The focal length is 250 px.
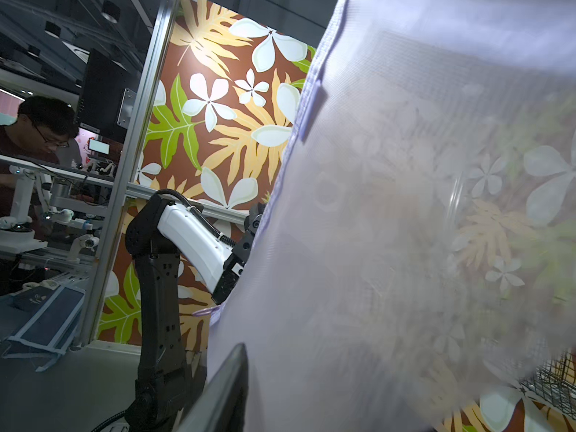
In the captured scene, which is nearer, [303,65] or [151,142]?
[151,142]

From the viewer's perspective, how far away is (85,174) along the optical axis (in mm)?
756

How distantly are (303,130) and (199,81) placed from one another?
69.9 centimetres

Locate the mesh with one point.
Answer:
(426,223)

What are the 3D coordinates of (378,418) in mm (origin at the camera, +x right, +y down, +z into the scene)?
(23, 49, 63)

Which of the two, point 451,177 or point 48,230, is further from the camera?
point 48,230

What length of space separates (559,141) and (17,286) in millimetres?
1452

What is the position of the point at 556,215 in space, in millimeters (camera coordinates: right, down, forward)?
(52, 0, 45)

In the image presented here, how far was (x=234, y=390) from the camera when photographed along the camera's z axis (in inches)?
2.80

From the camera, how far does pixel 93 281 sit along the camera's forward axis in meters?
0.659

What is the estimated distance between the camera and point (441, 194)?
2.43 inches

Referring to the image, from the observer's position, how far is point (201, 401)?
6.6 cm

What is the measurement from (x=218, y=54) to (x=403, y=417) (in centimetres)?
81.1

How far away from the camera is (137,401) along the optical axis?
41.8cm

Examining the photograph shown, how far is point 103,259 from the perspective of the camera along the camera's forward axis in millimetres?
659

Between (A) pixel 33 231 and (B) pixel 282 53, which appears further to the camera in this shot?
(A) pixel 33 231

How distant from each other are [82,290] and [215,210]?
0.476 meters

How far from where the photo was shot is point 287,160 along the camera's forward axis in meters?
0.121
